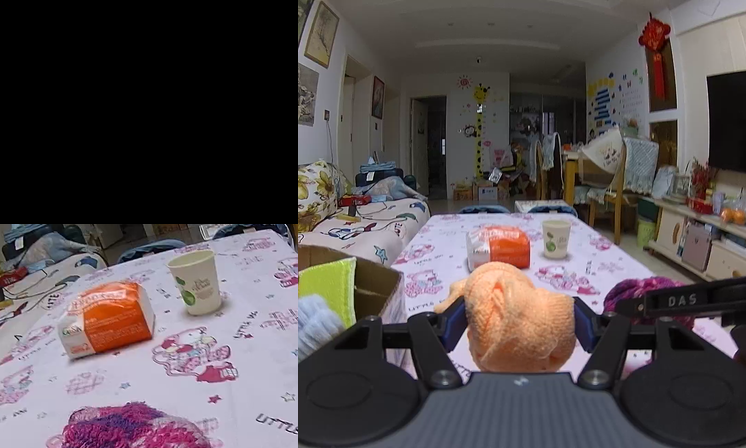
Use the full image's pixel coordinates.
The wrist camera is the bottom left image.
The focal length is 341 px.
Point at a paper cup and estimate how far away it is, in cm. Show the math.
Location: (195, 282)
Opposite edges: (177, 288), (217, 278)
Span in pixels = √((217 − 177)² + (288 − 278)²) = 41 px
Real span ≈ 5.0 cm
Depth = focal length × real span ÷ span in pixels = 341 × 5.0 ÷ 41 = 41.6 cm
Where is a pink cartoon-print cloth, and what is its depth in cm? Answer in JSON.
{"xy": [289, 371], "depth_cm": 25.8}
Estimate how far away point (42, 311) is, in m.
1.04
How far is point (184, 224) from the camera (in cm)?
347.3
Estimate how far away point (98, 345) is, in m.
0.41
